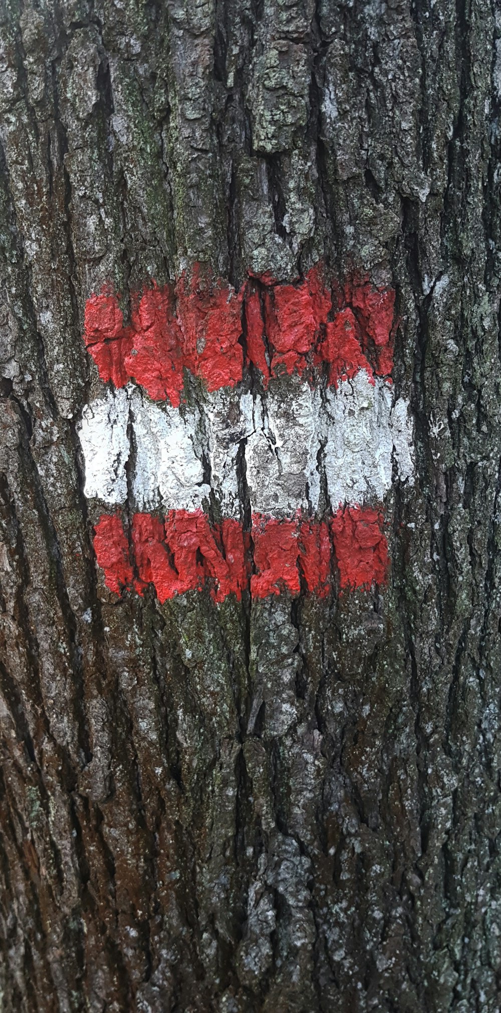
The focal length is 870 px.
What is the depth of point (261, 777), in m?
0.386
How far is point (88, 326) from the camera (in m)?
0.363
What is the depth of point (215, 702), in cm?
38.5
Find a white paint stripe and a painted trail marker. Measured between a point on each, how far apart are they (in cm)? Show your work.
White paint stripe: pixel (265, 446), depth ≈ 36.7 cm
Painted trail marker: pixel (243, 435), depth ≈ 36.7 cm
Gap in the image plane ≈ 1.0 cm
Depth gap = 36.7 − 36.7 = 0.0 cm
Straight-line distance = √(gap in the image plane² + depth gap²) = √(1.0² + 0.0²) = 1.0 cm
